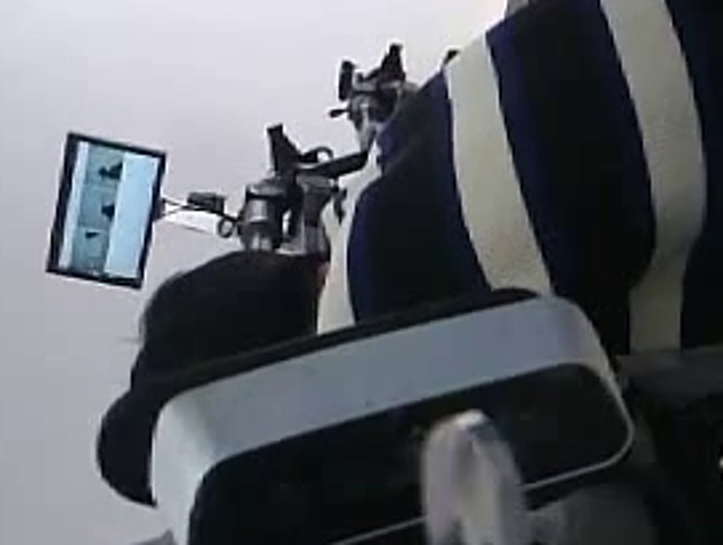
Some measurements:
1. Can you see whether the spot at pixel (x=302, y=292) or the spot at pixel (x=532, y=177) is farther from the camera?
the spot at pixel (x=302, y=292)
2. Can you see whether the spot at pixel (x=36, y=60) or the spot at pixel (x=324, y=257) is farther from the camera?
the spot at pixel (x=36, y=60)
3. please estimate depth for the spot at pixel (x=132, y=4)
2.52m
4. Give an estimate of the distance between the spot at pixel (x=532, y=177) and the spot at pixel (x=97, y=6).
1.58m
